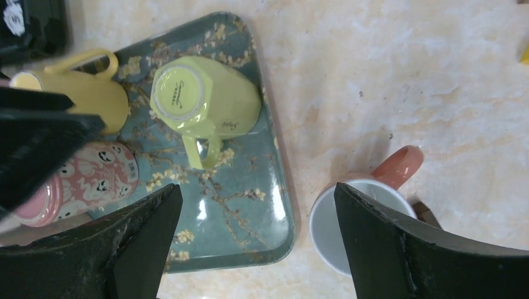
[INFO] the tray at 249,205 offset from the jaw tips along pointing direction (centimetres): 9
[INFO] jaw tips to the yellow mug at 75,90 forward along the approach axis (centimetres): 17
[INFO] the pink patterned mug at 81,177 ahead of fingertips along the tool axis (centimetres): 9
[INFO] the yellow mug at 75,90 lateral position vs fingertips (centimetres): left by 21
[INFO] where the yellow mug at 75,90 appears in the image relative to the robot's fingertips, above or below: above
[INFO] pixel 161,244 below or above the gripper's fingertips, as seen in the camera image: below
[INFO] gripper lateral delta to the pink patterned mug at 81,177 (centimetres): left by 20
